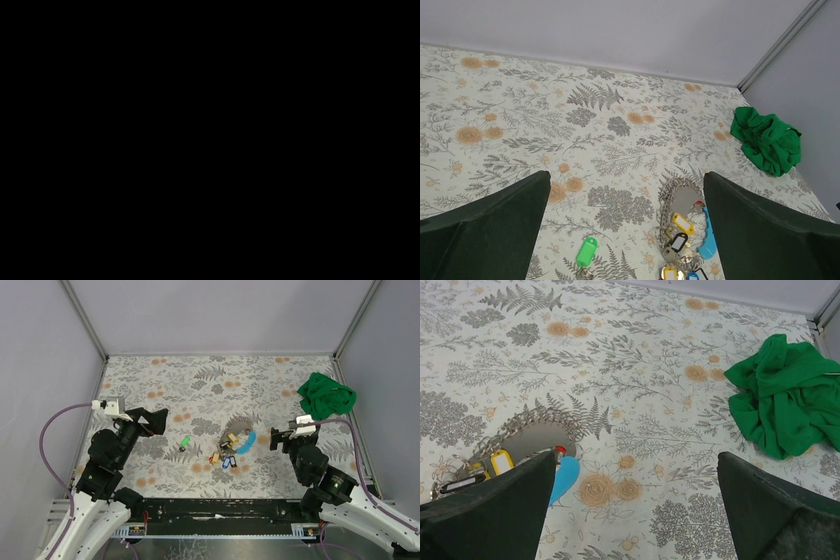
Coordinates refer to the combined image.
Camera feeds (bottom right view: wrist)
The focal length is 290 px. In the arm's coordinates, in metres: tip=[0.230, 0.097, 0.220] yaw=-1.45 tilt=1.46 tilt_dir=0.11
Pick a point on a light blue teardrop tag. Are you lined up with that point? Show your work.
Light blue teardrop tag: at (563, 477)
Spot straight below the gripper: (621, 542)
Offset right in the picture ≈ -0.076 m
Offset up in the picture ≈ 0.075 m
Picture right, in the arm's axes = (cos(yaw), sin(yaw)) = (cos(-1.45), sin(-1.45)) = (0.121, -0.993)
Picture up, in the arm's axes = (-sin(yaw), cos(yaw)) = (0.993, 0.121)
Move = offset right × picture right + offset up × picture up = -0.076 × (0.121, -0.993) + 0.075 × (0.993, 0.121) = (0.065, 0.085) m
New position = tip + move = (0.230, 0.097) + (0.065, 0.085) = (0.295, 0.182) m
Length of the move = √(0.065² + 0.085²) = 0.107 m
Lined up (within 0.02 m)? 0.107 ≥ 0.02, so no
